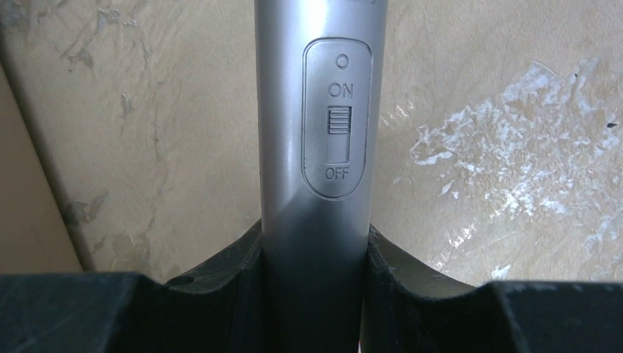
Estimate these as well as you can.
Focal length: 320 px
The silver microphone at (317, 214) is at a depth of 3 inches.
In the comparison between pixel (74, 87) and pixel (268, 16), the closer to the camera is pixel (268, 16).
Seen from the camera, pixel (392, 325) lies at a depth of 3 inches.
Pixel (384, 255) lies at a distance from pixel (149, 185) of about 6 inches.
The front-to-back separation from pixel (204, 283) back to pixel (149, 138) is 5 inches.
